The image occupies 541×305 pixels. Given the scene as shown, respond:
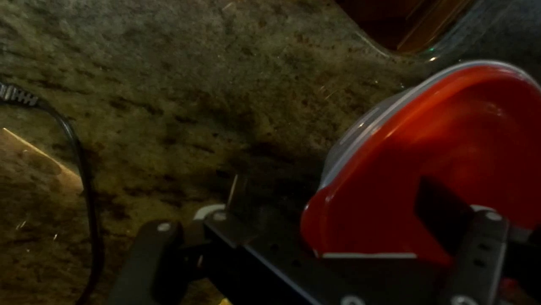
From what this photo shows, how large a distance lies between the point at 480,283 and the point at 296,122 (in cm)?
18.7

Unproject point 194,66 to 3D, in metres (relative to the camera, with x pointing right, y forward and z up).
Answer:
(-0.057, 0.225, 0.063)

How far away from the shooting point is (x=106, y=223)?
256 millimetres

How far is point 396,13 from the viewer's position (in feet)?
0.79

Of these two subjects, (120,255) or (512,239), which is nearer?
(512,239)

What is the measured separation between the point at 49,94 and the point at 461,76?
26.0 centimetres

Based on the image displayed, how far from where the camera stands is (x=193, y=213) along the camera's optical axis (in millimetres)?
265

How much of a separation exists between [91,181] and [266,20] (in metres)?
0.18

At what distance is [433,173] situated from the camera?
0.19m

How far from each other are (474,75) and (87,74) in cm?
24.0

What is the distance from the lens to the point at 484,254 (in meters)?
0.09

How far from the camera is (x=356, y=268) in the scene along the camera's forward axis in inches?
3.57

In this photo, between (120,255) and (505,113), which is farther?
(120,255)

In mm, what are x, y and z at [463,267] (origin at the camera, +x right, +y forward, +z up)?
(50, 82, -30)

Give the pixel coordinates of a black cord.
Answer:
[80,157]

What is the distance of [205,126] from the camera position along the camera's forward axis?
241 millimetres

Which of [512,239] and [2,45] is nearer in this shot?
[512,239]

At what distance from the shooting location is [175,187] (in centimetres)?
25.4
